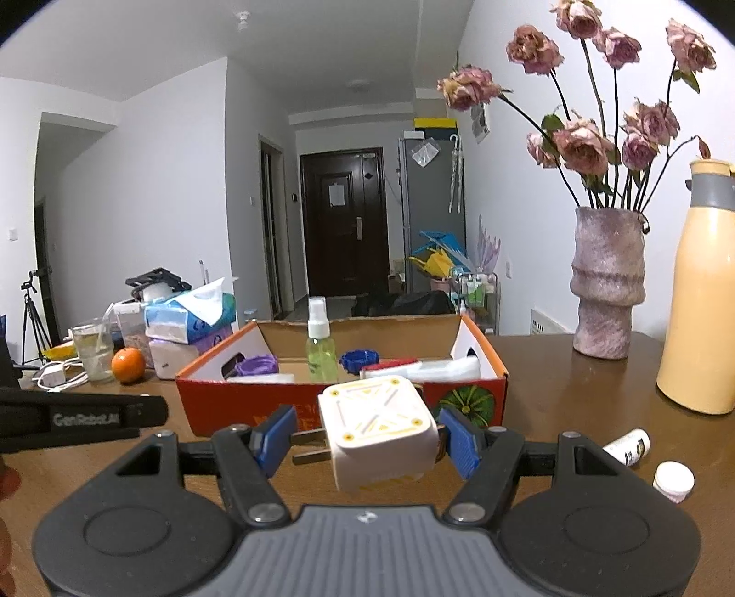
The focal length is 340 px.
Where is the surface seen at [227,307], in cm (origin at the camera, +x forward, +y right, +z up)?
(53.3, -23.4, 3.9)

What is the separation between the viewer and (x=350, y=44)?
2283 mm

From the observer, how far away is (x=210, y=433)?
32.9 centimetres

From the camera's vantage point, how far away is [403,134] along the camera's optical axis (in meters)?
2.69

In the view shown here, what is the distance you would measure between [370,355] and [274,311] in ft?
11.24

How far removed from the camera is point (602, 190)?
0.38 metres

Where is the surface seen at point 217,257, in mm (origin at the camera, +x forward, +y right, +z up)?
(2623, -1271, 618)

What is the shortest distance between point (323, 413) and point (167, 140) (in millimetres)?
3344

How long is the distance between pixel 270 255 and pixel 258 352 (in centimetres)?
342.2

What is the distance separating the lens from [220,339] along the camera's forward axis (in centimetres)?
54.2

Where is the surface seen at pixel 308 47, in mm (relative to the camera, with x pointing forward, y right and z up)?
(2242, -543, 2550)

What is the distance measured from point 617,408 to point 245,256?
3.09 meters

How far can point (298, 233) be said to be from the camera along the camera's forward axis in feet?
14.87

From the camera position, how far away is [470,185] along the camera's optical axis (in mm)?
2533

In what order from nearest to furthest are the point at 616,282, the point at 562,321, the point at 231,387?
1. the point at 231,387
2. the point at 616,282
3. the point at 562,321

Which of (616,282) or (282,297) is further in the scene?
(282,297)

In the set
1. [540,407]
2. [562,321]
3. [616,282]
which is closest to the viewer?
[540,407]

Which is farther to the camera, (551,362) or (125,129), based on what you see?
(125,129)

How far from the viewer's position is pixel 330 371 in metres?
0.36

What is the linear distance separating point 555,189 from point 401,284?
3.18 meters

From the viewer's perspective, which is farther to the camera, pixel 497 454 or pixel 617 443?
pixel 617 443

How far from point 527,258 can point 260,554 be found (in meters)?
1.68

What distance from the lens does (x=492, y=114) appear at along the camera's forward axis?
1.67 m
